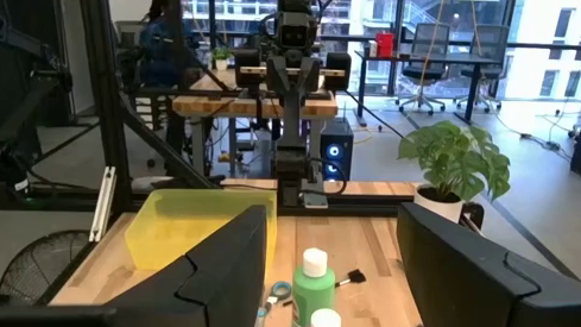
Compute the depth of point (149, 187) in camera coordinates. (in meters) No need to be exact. 0.91
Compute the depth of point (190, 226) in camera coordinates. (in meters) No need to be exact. 0.80
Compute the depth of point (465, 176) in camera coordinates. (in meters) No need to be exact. 0.68
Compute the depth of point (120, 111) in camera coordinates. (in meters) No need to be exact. 0.76
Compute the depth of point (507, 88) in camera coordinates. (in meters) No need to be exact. 4.87
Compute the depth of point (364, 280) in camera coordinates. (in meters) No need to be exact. 0.65
